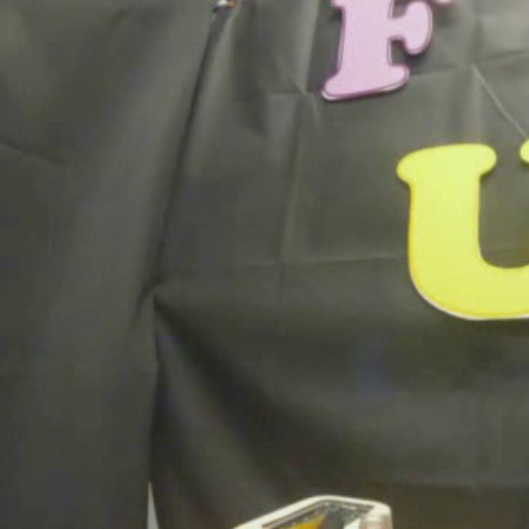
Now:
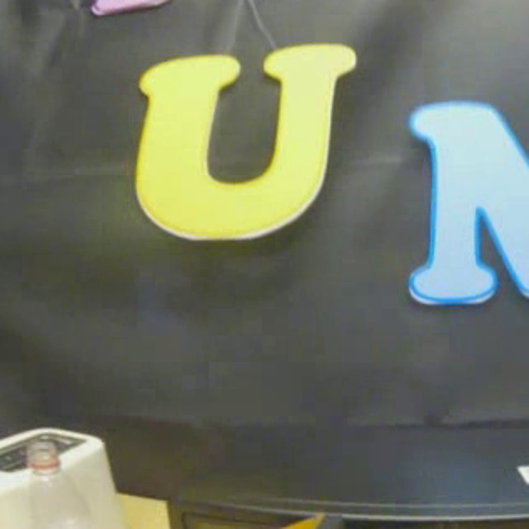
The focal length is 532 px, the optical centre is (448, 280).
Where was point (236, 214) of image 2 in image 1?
[515, 296]
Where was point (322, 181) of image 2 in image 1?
out of view
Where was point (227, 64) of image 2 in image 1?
[483, 152]
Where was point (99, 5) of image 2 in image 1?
[329, 90]
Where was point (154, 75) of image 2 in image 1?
[410, 164]
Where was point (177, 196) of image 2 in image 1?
[454, 280]
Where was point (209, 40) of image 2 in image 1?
[456, 127]
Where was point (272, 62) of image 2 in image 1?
[528, 150]
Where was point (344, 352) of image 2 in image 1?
out of view
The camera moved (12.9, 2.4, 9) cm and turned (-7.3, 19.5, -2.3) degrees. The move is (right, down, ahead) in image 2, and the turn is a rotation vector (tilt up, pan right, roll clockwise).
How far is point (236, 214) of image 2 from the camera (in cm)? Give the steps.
In image 1: (515, 296)
Lens distortion: too large to triangulate
Depth ≈ 71.6 cm
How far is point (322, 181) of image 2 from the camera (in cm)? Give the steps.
In image 1: out of view, so can't triangulate
Depth ≈ 74.0 cm
